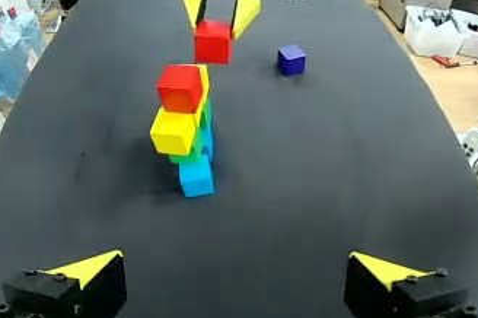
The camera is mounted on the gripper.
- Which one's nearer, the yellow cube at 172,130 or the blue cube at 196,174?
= yellow cube
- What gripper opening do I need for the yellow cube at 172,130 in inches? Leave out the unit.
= 1.4
